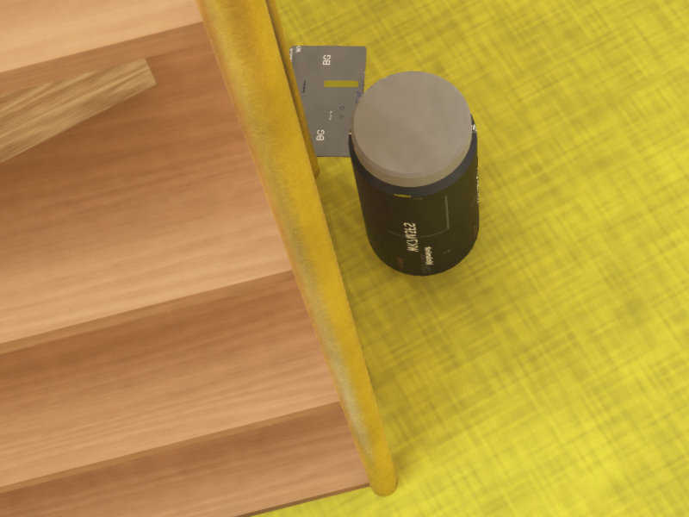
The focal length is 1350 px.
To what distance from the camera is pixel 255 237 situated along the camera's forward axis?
508 mm

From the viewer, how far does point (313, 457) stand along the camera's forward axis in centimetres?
81.9

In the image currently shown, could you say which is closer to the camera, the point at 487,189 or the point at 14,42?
the point at 14,42

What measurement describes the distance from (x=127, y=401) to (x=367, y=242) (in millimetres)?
260

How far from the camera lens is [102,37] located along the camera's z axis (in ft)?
1.143

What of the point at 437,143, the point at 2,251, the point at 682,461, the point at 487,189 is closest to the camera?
the point at 2,251

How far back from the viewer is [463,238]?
835mm

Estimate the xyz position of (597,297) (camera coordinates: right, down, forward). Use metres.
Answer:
(0.159, 0.025, 0.850)

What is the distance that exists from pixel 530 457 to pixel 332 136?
0.837 feet

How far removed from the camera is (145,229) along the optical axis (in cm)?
51.4

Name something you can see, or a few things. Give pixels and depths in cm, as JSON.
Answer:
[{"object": "jar", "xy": [416, 171], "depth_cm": 73.7}]

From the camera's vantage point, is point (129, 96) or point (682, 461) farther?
point (682, 461)

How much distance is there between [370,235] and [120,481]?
216mm

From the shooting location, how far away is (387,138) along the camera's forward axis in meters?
0.747

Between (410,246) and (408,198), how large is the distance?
0.225ft

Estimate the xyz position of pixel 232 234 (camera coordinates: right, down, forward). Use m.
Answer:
(-0.042, -0.009, 0.509)

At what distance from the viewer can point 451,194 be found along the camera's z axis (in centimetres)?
76.6

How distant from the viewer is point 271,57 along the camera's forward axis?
35.9cm
